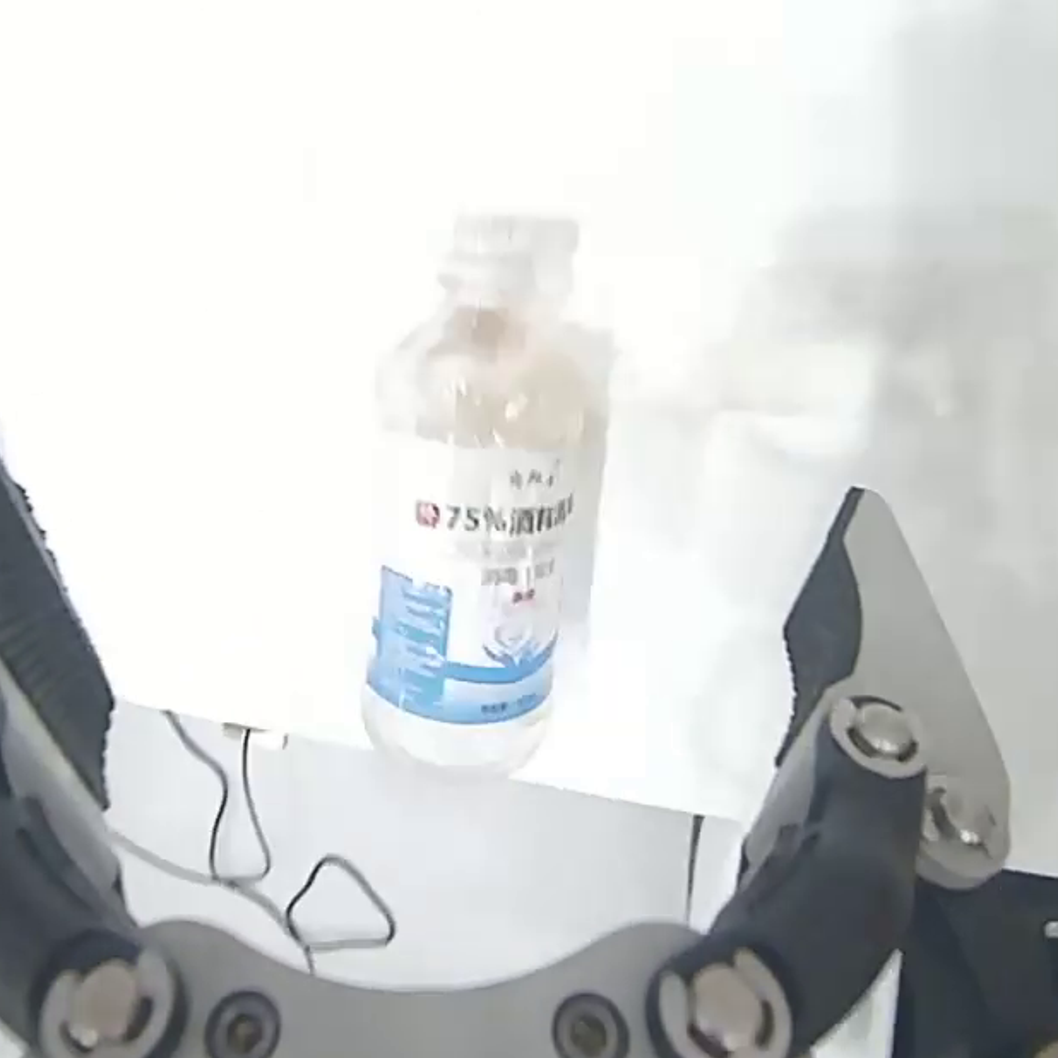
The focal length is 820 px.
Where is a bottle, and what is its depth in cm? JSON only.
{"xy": [480, 401], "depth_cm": 23.4}
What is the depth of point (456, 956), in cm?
114.1
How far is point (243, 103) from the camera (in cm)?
28.8
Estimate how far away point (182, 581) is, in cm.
36.1
